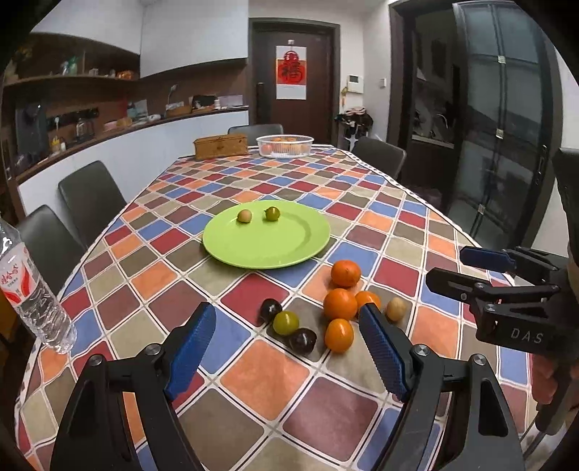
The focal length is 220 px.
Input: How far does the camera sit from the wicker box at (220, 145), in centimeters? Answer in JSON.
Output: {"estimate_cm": 92.9}
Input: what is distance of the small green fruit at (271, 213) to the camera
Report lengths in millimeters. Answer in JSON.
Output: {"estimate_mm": 418}
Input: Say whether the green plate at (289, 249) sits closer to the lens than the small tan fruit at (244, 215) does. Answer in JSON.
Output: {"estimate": true}
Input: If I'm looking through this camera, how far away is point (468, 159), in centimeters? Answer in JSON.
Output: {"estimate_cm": 100.6}
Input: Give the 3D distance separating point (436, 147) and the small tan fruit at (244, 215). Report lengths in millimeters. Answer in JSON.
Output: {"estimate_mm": 2421}
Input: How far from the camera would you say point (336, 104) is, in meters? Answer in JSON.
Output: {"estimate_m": 2.028}
